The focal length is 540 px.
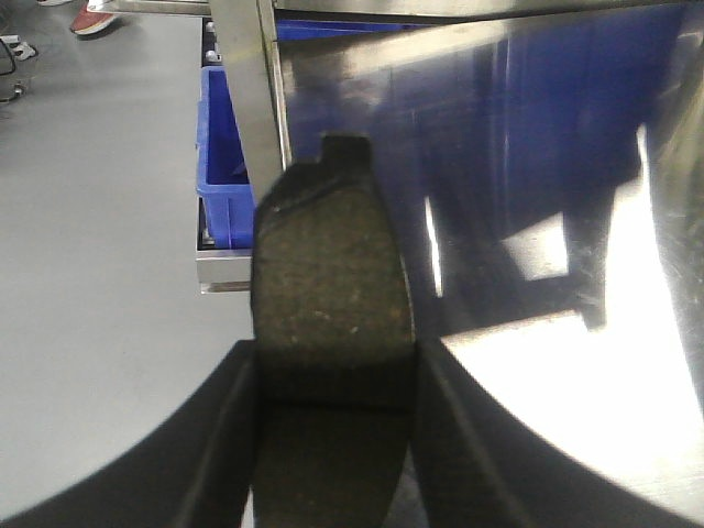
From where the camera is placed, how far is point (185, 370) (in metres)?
1.22

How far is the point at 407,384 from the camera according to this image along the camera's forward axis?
0.370 ft

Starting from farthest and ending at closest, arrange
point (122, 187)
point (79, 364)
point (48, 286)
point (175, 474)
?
point (122, 187)
point (48, 286)
point (79, 364)
point (175, 474)

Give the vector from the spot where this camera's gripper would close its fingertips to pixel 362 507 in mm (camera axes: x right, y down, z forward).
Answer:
(5, 31, 4)

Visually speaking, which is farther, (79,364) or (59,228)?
(59,228)

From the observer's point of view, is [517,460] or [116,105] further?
[116,105]

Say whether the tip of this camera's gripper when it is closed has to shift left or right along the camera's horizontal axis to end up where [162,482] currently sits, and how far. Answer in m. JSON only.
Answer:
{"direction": "left", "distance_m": 0.022}

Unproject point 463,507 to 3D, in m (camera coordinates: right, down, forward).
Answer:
(0.019, 0.041, 0.084)

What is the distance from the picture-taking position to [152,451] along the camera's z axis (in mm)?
76

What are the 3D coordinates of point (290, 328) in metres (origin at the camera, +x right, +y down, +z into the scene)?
(-0.010, 0.018, 0.108)

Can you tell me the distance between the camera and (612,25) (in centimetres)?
60.8

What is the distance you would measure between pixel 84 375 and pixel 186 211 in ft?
1.62

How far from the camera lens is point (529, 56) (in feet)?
1.87

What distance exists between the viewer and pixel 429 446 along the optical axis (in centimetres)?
10.4

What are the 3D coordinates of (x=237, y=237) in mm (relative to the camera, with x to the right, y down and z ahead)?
(-187, -5, 991)

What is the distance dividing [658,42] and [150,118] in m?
1.52

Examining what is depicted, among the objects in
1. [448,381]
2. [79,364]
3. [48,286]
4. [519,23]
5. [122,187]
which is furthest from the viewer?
[122,187]

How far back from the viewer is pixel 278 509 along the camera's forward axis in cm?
12.0

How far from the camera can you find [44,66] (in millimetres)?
1967

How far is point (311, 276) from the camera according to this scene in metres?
0.11

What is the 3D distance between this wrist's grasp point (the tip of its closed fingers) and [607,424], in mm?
261

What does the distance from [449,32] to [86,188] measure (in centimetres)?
129.5

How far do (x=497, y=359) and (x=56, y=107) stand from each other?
6.170 feet

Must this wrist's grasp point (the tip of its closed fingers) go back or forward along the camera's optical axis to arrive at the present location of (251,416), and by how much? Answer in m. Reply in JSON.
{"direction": "back", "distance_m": 0.019}

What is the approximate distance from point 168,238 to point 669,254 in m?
1.26

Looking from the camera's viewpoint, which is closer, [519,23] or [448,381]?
[448,381]

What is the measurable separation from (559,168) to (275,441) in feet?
1.33
